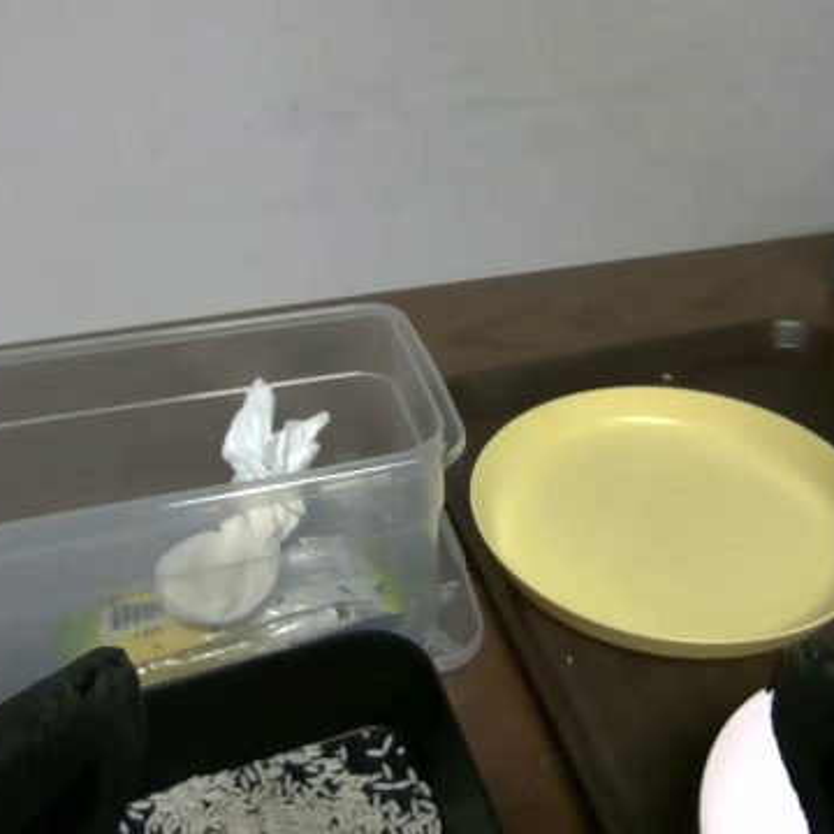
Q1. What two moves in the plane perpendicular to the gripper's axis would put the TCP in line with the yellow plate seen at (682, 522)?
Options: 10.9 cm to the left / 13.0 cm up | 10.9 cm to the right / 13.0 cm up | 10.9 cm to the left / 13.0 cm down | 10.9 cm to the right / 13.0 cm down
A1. 10.9 cm to the right / 13.0 cm down

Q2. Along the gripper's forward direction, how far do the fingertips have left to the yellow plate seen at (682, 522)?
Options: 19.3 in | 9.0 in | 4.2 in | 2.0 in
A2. 9.0 in

